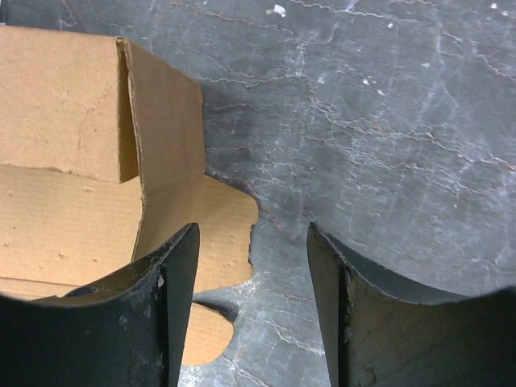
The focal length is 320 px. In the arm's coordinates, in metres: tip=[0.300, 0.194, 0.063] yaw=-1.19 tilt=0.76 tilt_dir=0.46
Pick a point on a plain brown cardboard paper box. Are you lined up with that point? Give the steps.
Plain brown cardboard paper box: pixel (102, 156)
Going straight down, the gripper lands at: (258, 213)
Offset right in the image ≈ -0.050 m
Offset up in the image ≈ 0.037 m
Image right, in the arm's axes = (cos(yaw), sin(yaw)) = (cos(-1.19), sin(-1.19)) = (0.372, -0.928)
Image up, in the arm's axes = (-sin(yaw), cos(yaw)) = (0.928, 0.372)
Move = offset right * image right + offset up * image up = -0.050 * (0.372, -0.928) + 0.037 * (0.928, 0.372) = (0.016, 0.060) m
Goal = tip + move = (0.300, 0.194) + (0.016, 0.060) = (0.316, 0.254) m
Distance to move = sqrt(0.016^2 + 0.060^2) = 0.062 m
Lined up (within 0.02 m)? 0.062 >= 0.02, so no
